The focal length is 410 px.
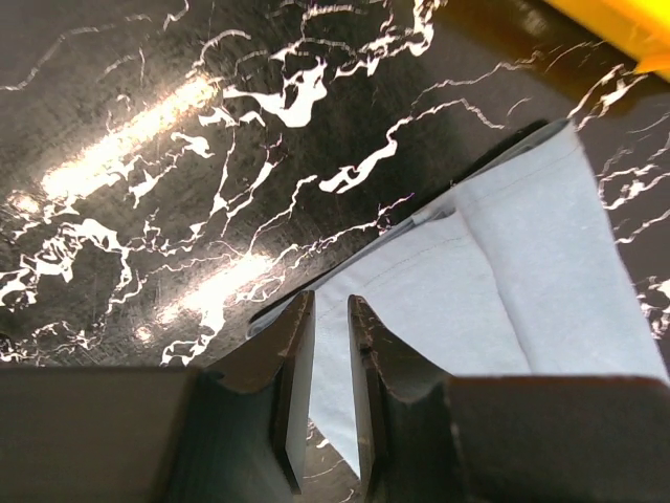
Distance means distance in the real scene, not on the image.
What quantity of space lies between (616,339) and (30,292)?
39.6 cm

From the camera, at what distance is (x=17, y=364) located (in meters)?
0.249

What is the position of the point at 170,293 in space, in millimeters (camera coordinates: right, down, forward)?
(-102, 24, 250)

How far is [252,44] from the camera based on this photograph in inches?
8.60

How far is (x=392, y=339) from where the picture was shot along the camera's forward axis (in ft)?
0.337

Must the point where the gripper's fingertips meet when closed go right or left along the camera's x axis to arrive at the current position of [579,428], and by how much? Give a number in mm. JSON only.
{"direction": "right", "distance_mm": 21}

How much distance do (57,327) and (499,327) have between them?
28.8cm

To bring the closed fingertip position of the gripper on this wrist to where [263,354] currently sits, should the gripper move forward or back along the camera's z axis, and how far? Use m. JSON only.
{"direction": "back", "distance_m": 0.059}

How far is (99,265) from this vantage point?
0.240m

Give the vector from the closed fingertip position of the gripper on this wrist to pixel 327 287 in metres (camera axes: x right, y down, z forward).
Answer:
(-0.004, 0.001, 0.110)

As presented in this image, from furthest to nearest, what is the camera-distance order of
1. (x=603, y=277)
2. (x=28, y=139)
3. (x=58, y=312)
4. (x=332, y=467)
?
(x=332, y=467)
(x=603, y=277)
(x=58, y=312)
(x=28, y=139)

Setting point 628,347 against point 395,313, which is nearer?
point 395,313

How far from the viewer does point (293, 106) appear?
23.0cm

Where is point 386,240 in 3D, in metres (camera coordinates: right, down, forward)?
(0.032, -0.009, 0.260)

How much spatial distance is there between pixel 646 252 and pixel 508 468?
33.4 centimetres

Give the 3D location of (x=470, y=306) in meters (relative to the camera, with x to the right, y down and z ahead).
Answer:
(0.092, 0.035, 0.280)

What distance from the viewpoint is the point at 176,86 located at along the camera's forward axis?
21.9 cm

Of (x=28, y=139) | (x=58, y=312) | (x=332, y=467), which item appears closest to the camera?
(x=28, y=139)

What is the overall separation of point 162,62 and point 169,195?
7.1 cm

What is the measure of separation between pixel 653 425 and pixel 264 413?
0.154ft

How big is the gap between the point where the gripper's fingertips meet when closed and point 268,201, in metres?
0.114

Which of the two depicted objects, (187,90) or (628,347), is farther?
(628,347)

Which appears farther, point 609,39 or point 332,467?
point 332,467

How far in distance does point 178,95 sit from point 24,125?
81 millimetres

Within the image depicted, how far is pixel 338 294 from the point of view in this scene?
261mm

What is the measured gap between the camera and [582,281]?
282mm

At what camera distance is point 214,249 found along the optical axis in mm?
247
